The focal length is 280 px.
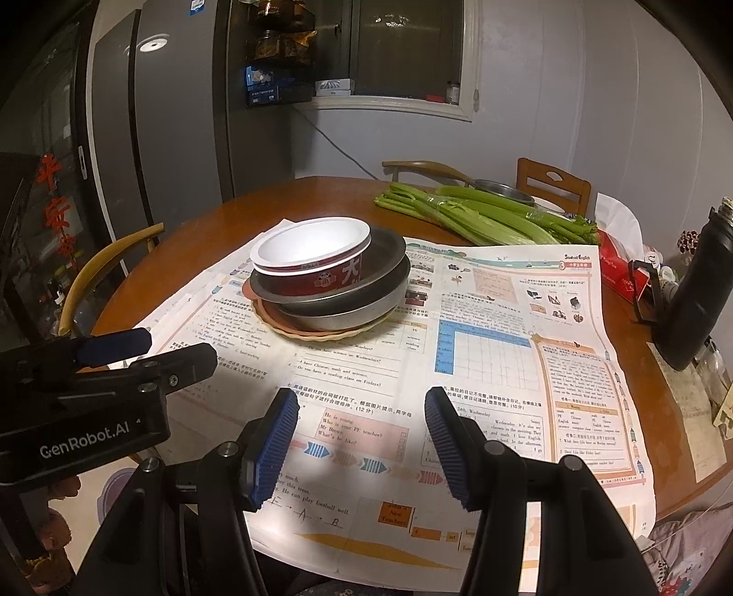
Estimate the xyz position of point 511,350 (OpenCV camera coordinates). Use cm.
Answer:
(15.2, 3.1, 26.0)

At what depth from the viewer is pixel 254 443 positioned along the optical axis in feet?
0.258

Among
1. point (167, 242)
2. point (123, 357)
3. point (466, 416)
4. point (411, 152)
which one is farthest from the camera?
point (411, 152)

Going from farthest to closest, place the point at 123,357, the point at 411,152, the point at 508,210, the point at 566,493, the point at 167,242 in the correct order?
1. the point at 411,152
2. the point at 508,210
3. the point at 167,242
4. the point at 123,357
5. the point at 566,493

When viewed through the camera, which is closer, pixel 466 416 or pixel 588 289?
pixel 466 416

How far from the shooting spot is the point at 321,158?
1.333 metres

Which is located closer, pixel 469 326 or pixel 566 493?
pixel 566 493

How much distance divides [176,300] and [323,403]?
0.799 ft

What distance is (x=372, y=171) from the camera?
135.2 cm

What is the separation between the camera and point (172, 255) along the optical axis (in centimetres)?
39.1

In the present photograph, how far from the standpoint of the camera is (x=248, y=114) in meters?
0.831

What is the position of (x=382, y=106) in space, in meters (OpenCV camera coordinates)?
(0.093, -1.064, 1.104)

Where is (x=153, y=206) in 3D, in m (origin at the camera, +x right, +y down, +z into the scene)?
(-0.937, -0.506, 0.915)

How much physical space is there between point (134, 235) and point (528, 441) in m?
0.947

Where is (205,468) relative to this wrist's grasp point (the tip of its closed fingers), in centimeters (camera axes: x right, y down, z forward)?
(-4.7, 0.6, -6.5)

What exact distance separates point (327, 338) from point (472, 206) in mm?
390

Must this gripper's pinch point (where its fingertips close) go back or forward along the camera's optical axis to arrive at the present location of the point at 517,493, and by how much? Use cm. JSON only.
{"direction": "back", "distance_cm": 7.4}

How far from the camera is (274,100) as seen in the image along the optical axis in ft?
2.509

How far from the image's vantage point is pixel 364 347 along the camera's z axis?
0.257m

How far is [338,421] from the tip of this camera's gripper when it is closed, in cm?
8.2

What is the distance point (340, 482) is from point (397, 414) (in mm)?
69

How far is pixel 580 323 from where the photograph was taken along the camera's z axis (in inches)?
11.98

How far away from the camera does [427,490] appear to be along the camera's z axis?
0.160 metres

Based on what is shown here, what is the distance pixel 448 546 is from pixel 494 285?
31.9cm

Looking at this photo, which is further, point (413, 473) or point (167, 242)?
point (167, 242)

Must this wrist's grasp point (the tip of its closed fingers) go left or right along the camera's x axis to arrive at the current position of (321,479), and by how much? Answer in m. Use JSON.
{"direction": "left", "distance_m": 0.029}

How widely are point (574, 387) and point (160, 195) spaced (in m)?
1.393
